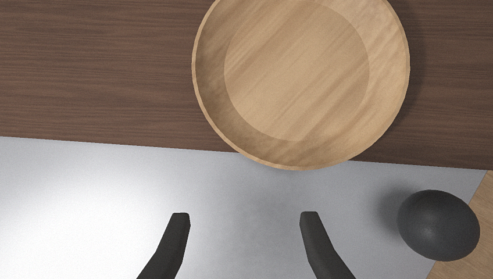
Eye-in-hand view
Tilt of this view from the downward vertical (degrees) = 6
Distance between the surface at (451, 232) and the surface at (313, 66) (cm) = 13.2
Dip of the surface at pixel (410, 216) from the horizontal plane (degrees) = 69
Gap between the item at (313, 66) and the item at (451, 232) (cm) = 4.1
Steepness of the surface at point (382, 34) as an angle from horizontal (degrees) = 37
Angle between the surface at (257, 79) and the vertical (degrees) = 90
